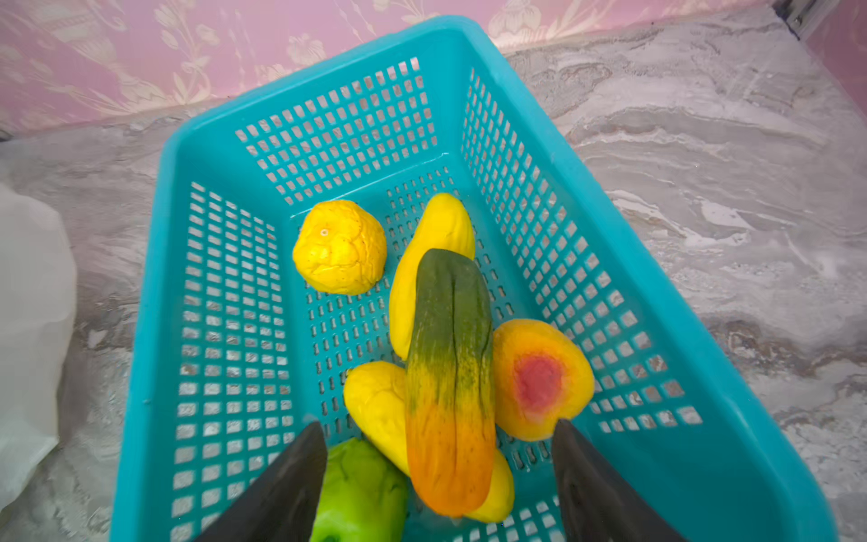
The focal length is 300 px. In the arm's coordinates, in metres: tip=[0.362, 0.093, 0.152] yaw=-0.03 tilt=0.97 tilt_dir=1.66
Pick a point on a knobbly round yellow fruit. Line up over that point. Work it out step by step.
Knobbly round yellow fruit: at (340, 245)
Where the gripper would land: (456, 442)
Gap right in the picture ≈ -0.088 m
Gap up in the picture ≈ 0.124 m
Picture right, in the arm's axes = (cos(yaw), sin(yaw)) = (cos(-0.03), sin(-0.03)) = (1.000, -0.030)
Picture up, in the arm's axes = (-sin(yaw), cos(yaw)) = (0.030, 1.000)
Move = gap right * picture right + gap up * picture up = -0.088 * (1.000, -0.030) + 0.124 * (0.030, 1.000) = (-0.084, 0.127) m
Target = tip + move = (0.362, 0.093) + (-0.084, 0.127) = (0.278, 0.220) m
Distance to move = sqrt((-0.084)^2 + 0.127^2) = 0.152 m
Lined up already (within 0.02 m)? 0.152 >= 0.02, so no
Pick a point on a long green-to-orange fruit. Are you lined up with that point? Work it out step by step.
Long green-to-orange fruit: at (448, 375)
Where the gripper would land: (456, 442)
Gap right in the picture ≈ -0.003 m
Gap up in the picture ≈ 0.029 m
Picture right, in the arm's axes = (cos(yaw), sin(yaw)) = (cos(-0.03), sin(-0.03)) = (1.000, -0.030)
Picture up, in the arm's axes = (-sin(yaw), cos(yaw)) = (0.030, 1.000)
Move = gap right * picture right + gap up * picture up = -0.003 * (1.000, -0.030) + 0.029 * (0.030, 1.000) = (-0.002, 0.029) m
Target = tip + move = (0.362, 0.093) + (-0.002, 0.029) = (0.360, 0.122) m
Distance to move = sqrt((-0.002)^2 + 0.029^2) = 0.029 m
Lined up (within 0.02 m)? 0.029 >= 0.02, so no
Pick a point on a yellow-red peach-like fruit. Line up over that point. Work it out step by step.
Yellow-red peach-like fruit: at (539, 375)
Where the gripper would land: (456, 442)
Gap right in the picture ≈ 0.047 m
Gap up in the picture ≈ 0.032 m
Picture right, in the arm's axes = (cos(yaw), sin(yaw)) = (cos(-0.03), sin(-0.03)) = (1.000, -0.030)
Picture up, in the arm's axes = (-sin(yaw), cos(yaw)) = (0.030, 1.000)
Move = gap right * picture right + gap up * picture up = 0.047 * (1.000, -0.030) + 0.032 * (0.030, 1.000) = (0.048, 0.031) m
Target = tip + move = (0.362, 0.093) + (0.048, 0.031) = (0.410, 0.124) m
Distance to move = sqrt(0.048^2 + 0.031^2) = 0.057 m
Lined up already (within 0.02 m)? 0.057 >= 0.02, so no
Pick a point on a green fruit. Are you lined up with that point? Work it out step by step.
Green fruit: at (361, 488)
Where the gripper would land: (456, 442)
Gap right in the picture ≈ -0.054 m
Gap up in the picture ≈ -0.022 m
Picture right, in the arm's axes = (cos(yaw), sin(yaw)) = (cos(-0.03), sin(-0.03)) = (1.000, -0.030)
Picture up, in the arm's axes = (-sin(yaw), cos(yaw)) = (0.030, 1.000)
Move = gap right * picture right + gap up * picture up = -0.054 * (1.000, -0.030) + (-0.022) * (0.030, 1.000) = (-0.055, -0.020) m
Target = tip + move = (0.362, 0.093) + (-0.055, -0.020) = (0.307, 0.073) m
Distance to move = sqrt((-0.055)^2 + (-0.020)^2) = 0.059 m
Lined up (within 0.02 m)? 0.059 >= 0.02, so no
